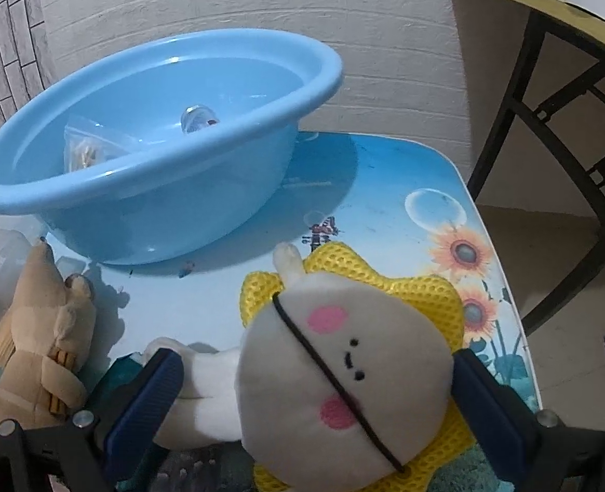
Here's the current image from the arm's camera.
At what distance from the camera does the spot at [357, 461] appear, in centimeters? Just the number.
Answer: 8.2
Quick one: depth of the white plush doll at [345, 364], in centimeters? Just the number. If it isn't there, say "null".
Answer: 9.1
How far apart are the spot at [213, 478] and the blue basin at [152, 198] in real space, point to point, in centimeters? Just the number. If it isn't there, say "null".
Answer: 12.5
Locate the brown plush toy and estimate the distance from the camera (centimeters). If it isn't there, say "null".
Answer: [46, 338], 10.7 cm
